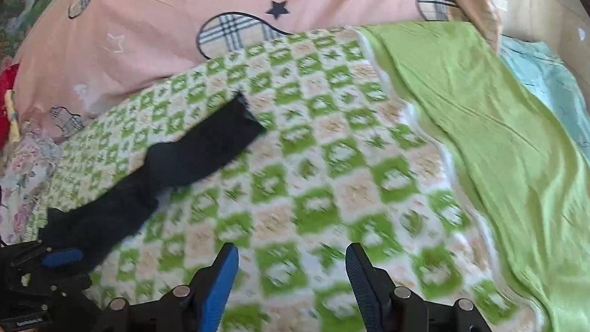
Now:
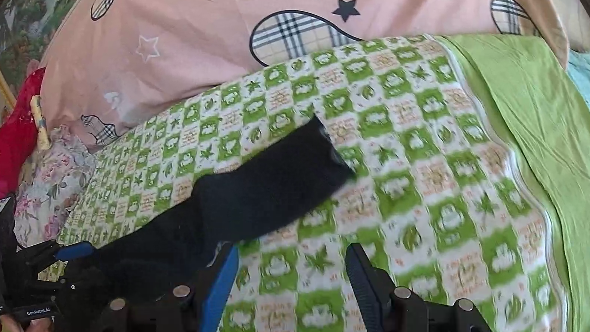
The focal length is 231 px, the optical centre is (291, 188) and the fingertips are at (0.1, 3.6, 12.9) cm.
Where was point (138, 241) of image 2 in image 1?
[98, 203]
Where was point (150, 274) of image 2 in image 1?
[104, 228]
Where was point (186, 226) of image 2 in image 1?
[138, 183]
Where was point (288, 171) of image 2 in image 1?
[216, 132]
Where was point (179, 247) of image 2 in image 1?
[130, 201]
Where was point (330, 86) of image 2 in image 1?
[257, 71]
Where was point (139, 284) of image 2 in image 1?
[95, 240]
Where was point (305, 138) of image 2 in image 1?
[229, 107]
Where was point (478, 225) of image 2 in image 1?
[366, 156]
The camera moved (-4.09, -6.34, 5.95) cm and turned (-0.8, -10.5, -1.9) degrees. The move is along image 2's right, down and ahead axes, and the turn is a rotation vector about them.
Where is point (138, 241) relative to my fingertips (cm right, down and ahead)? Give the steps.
Same point in image 1: (98, 203)
Lens distortion: too large to triangulate
Depth: about 27.2 cm
Right of the camera: about -22.0 cm
Down from the camera: about 7.6 cm
Offset = (right, down, depth) - fingertips = (-22.0, 7.6, 27.2) - (0.1, 3.6, 12.9) = (-22.1, 4.0, 14.3) cm
Between the fingers? no
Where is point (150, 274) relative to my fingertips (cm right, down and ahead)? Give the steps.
Same point in image 1: (104, 228)
Lens distortion: too large to triangulate
Depth: about 22.6 cm
Right of the camera: about -17.0 cm
Down from the camera: about 10.4 cm
Offset = (right, down, depth) - fingertips = (-17.0, 10.4, 22.6) - (0.1, 3.6, 12.9) = (-17.1, 6.8, 9.7) cm
Between the fingers? no
